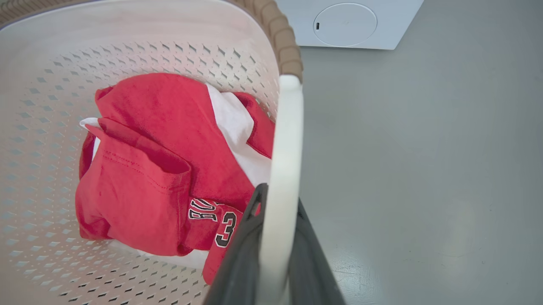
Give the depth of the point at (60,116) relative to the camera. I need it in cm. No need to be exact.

about 21 cm

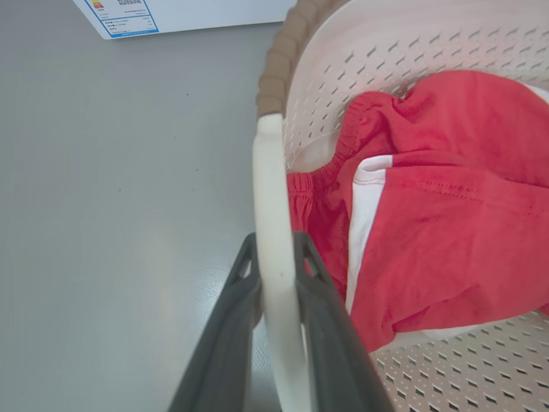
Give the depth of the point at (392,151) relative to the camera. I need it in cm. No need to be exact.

about 18 cm

